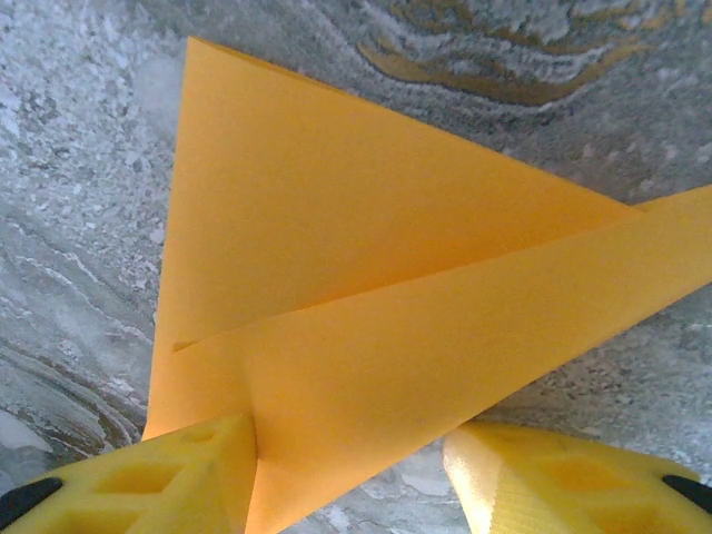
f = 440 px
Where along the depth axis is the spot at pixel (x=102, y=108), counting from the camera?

Roughly 2.9 inches from the viewpoint.

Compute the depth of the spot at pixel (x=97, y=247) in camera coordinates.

It's 3.5 inches away.

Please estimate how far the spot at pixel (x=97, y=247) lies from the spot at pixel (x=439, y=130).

About 2.9 inches, straight-line.

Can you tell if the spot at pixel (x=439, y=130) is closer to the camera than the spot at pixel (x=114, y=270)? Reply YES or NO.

YES

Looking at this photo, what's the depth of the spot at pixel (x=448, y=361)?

It's 3.0 inches away.

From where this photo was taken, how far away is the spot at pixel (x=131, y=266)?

It's 3.5 inches away.

